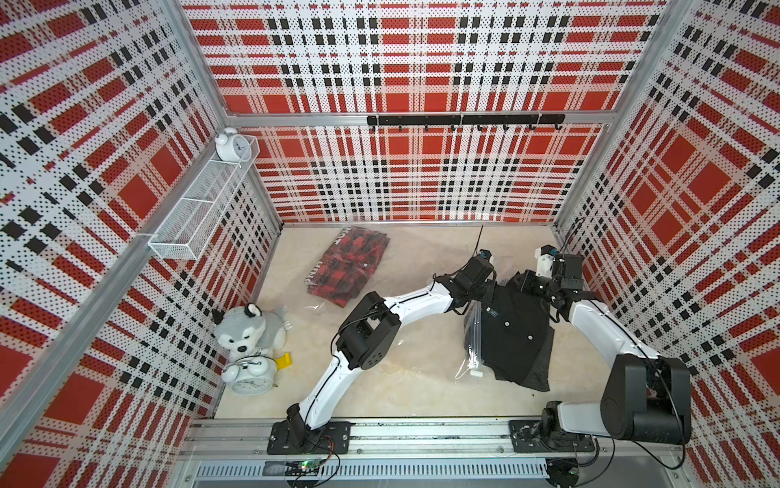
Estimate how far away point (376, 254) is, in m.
1.099
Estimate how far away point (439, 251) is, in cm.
114.2
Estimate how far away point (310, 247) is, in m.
1.179
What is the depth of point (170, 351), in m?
0.709
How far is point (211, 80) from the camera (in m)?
0.824
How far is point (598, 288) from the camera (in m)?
1.043
